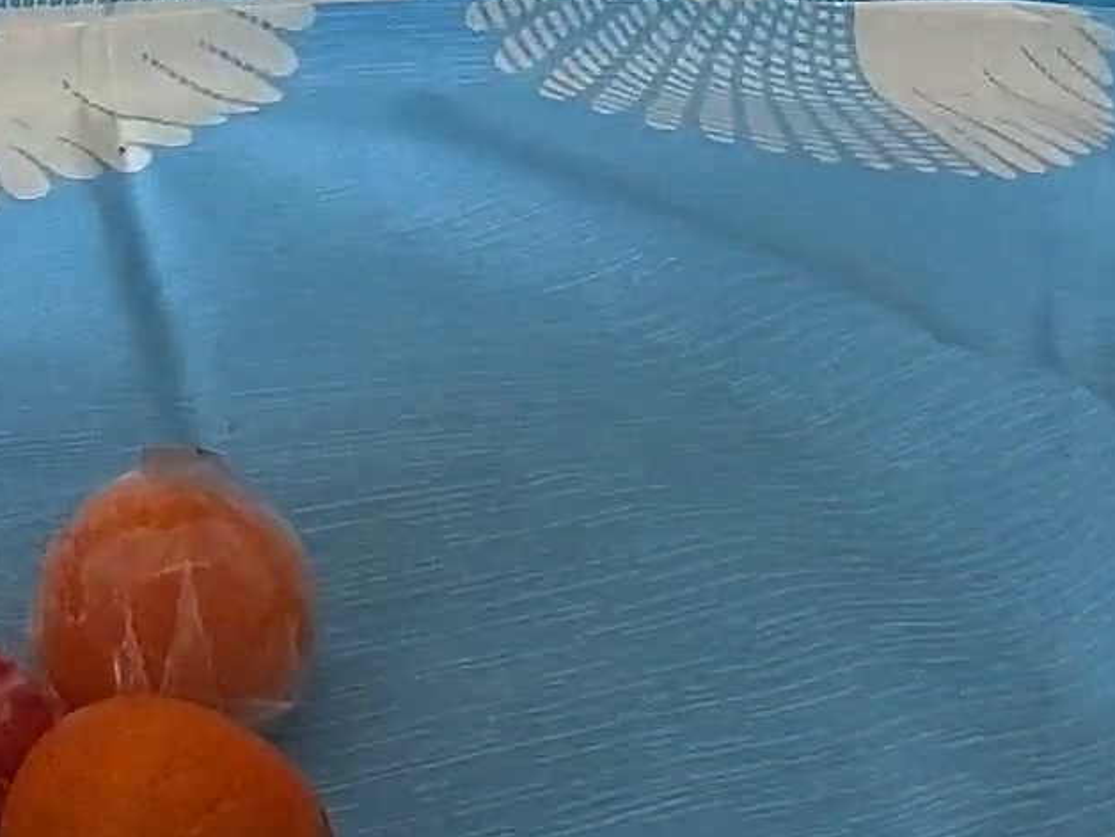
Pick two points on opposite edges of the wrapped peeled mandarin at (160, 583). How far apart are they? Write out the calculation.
True size ≈ 3.4 cm
Edge pixels: (39, 575), (311, 593)
Size in the image = √((311 - 39)² + (593 - 575)²) = 273 px
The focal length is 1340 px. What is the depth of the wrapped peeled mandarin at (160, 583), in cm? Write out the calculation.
Depth = focal length · true size / size in the image = 1340 · 3.4 / 273 = 16.7 cm
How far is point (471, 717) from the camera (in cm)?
17.5
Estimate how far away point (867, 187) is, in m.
0.319
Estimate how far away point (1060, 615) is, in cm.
19.0
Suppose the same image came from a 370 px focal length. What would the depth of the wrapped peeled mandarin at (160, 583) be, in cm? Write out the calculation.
Depth = focal length · true size / size in the image = 370 · 3.4 / 273 = 4.6 cm
